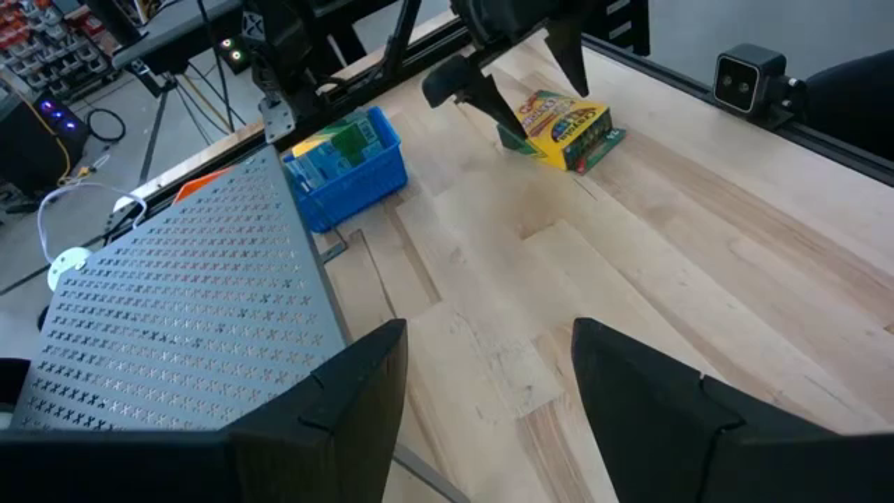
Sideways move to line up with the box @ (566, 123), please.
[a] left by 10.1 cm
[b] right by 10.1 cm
b

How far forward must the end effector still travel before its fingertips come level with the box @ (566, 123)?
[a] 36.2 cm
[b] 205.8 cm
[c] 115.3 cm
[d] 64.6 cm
a

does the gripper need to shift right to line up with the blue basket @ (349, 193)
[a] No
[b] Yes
a

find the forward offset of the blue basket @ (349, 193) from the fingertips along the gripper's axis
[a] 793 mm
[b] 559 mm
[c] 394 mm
c

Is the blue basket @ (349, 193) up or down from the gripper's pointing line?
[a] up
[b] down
b

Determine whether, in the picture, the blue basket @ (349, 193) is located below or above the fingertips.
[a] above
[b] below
a

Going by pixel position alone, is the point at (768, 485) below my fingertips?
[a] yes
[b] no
a

